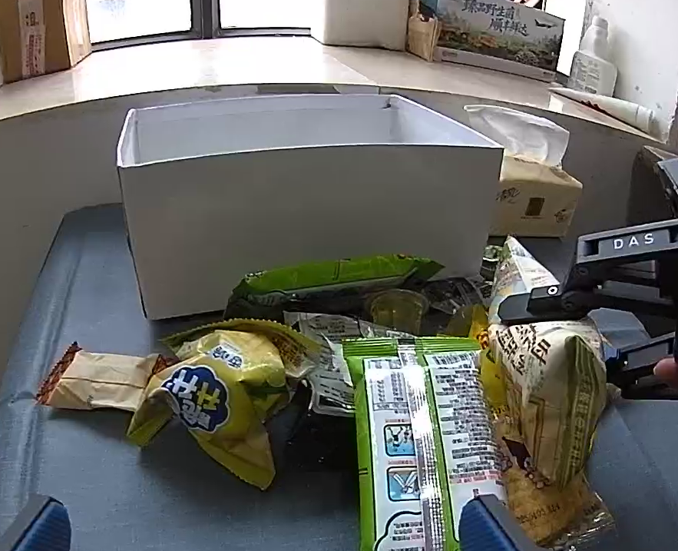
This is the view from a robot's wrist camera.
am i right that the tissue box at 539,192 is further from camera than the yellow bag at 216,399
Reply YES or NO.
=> YES.
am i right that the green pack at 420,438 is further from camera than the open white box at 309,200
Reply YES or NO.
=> NO.
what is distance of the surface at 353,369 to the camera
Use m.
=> It's about 0.250 m away.
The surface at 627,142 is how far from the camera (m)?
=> 0.647 m.
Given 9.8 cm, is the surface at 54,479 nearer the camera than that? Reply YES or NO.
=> NO.
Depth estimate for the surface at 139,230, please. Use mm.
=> Close to 289 mm.
